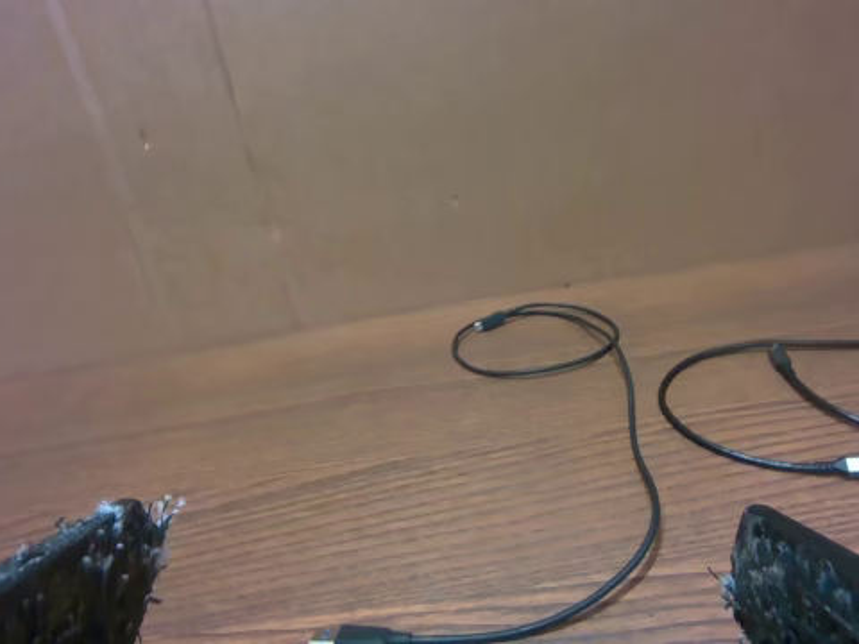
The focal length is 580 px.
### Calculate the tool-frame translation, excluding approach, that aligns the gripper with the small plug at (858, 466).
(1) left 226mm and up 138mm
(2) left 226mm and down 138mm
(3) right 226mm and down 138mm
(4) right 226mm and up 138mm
3

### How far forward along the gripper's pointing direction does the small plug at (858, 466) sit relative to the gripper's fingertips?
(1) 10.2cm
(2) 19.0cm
2

